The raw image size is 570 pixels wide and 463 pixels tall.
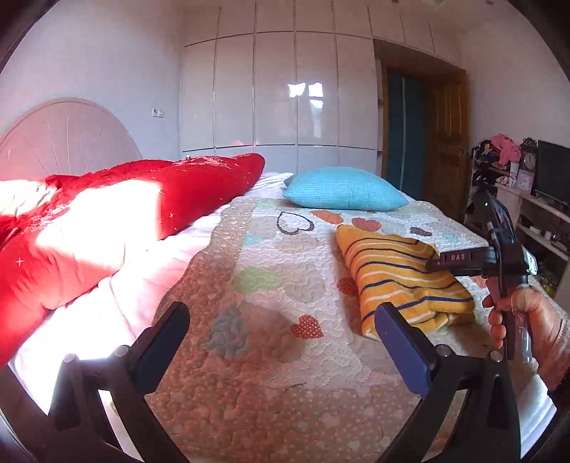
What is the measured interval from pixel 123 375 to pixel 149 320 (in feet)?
0.907

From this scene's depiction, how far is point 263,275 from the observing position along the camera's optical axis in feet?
1.285

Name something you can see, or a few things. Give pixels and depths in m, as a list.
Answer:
- turquoise pillow [344,189]: 0.674 m
- red blanket [118,221]: 0.361 m

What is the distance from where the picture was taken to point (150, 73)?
126.1 cm

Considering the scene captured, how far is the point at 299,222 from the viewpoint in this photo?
0.614 metres

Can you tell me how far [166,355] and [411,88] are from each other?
12.494 feet

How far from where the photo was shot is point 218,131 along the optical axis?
2028 mm

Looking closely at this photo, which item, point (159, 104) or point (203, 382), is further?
point (159, 104)

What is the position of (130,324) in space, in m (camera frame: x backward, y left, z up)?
(-0.252, 0.227, -0.129)

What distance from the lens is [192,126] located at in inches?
78.86

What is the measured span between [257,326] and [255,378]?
82 millimetres

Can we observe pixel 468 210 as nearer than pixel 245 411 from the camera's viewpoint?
No

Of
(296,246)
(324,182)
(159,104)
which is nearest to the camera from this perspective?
(296,246)

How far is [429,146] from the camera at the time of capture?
98.81 inches

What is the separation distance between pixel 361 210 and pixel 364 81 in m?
1.885

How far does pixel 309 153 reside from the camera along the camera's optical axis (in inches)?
81.11

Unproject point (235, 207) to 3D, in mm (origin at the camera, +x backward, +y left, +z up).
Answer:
(-727, 161, 105)

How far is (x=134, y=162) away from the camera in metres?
0.899
